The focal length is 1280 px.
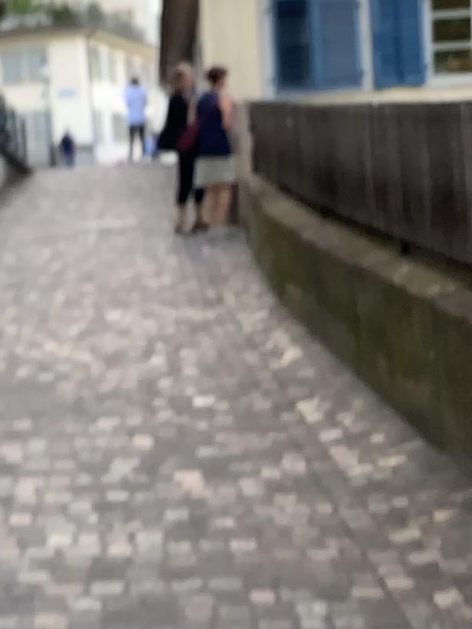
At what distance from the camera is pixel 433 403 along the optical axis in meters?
4.85

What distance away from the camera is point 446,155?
477 cm

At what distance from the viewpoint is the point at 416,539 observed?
12.9 ft

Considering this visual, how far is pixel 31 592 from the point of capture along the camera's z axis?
11.7 ft

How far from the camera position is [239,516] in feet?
13.7
